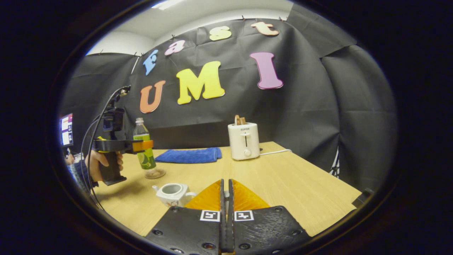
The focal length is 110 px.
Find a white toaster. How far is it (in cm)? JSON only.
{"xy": [244, 141], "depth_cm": 45.9}
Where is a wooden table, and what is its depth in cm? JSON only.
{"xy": [300, 184], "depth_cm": 21.1}
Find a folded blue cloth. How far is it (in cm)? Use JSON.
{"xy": [189, 154], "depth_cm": 55.3}
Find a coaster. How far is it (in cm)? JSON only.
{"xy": [156, 174], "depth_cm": 33.2}
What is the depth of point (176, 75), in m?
0.740
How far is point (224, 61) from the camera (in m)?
0.663
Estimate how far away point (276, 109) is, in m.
0.625
